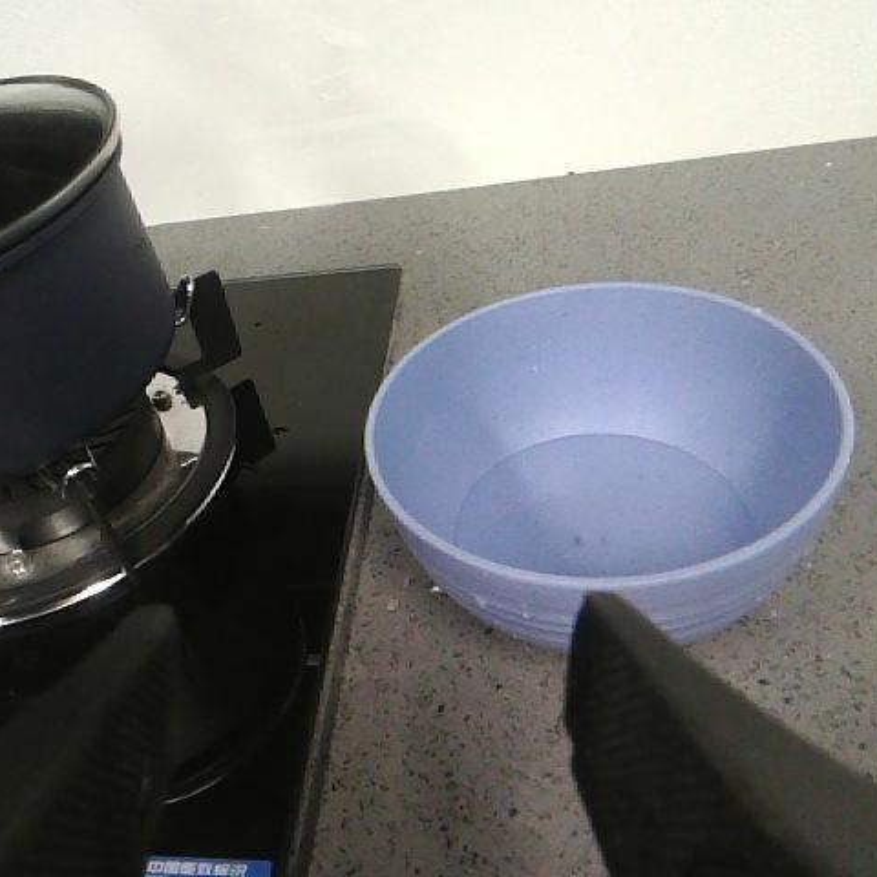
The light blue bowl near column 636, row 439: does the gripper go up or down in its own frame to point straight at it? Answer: down
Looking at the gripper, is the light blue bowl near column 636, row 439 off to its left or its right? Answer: right
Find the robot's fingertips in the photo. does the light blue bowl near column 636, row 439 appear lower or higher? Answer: higher
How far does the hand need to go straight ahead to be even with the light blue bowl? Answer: 24.1 centimetres
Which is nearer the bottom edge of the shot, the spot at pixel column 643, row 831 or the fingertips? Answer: the spot at pixel column 643, row 831
